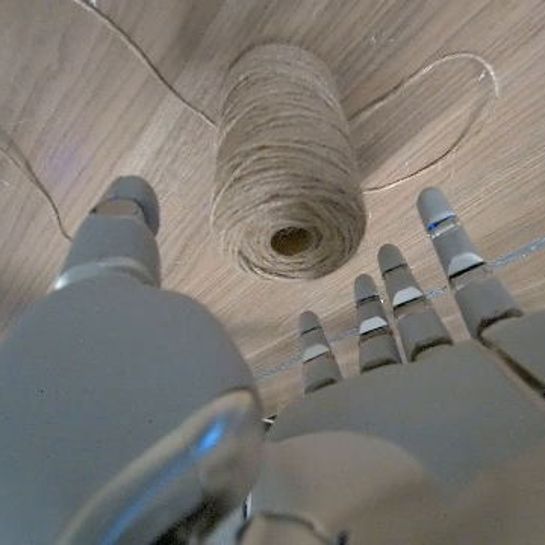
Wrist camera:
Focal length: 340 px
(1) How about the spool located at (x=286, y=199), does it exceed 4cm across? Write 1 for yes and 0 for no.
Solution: 1
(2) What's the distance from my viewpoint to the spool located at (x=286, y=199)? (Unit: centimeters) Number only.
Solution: 12.9
